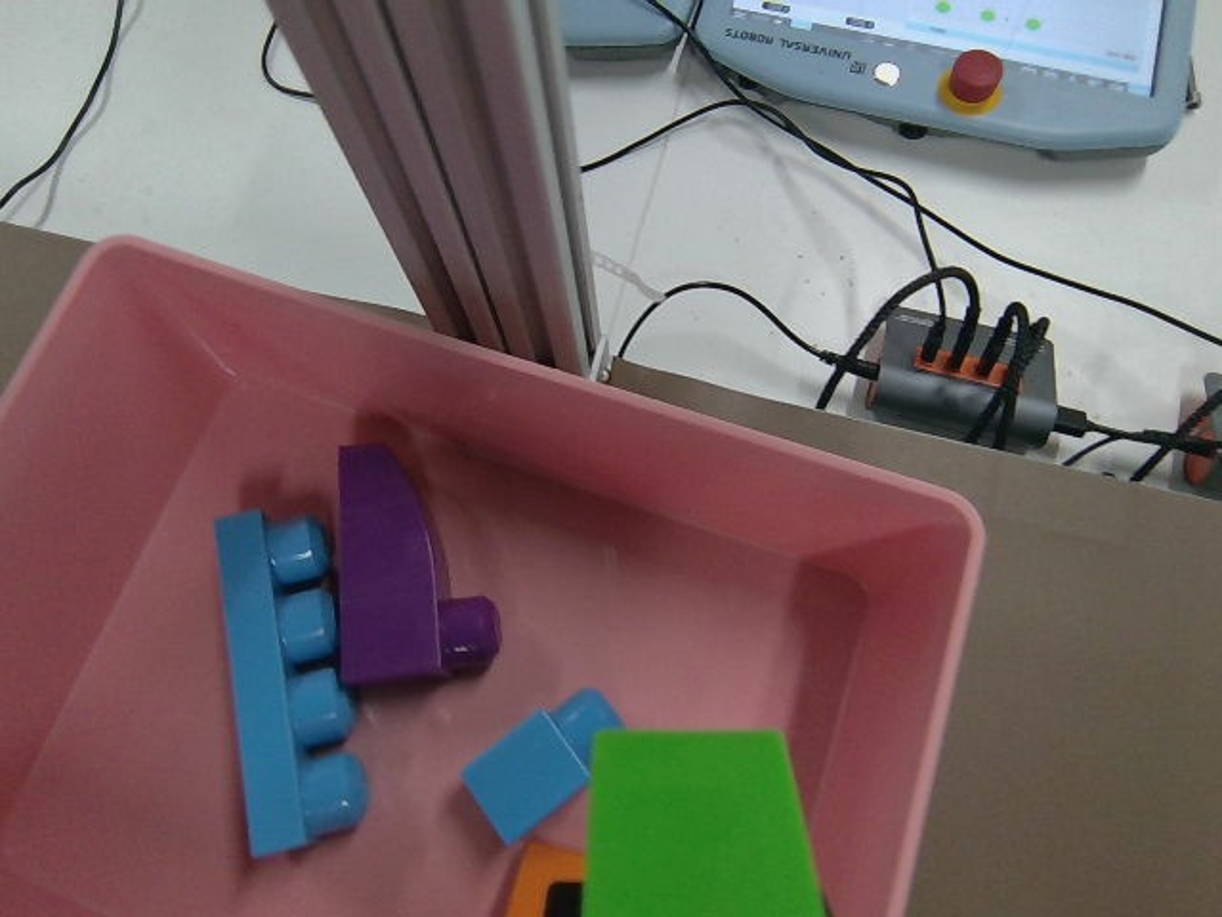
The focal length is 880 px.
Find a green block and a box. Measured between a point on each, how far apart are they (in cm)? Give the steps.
Green block: at (697, 826), depth ≈ 10.8 cm
Box: at (707, 572), depth ≈ 37.2 cm
Difference in the image plane ≈ 3.0 cm
Depth difference = 37.2 − 10.8 = 26.4 cm
Straight-line distance = √(difference in the image plane² + depth difference²) = √(3.0² + 26.4²) = 26.6 cm
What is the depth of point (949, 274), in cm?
41.8
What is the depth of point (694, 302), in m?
0.54
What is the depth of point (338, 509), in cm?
38.9
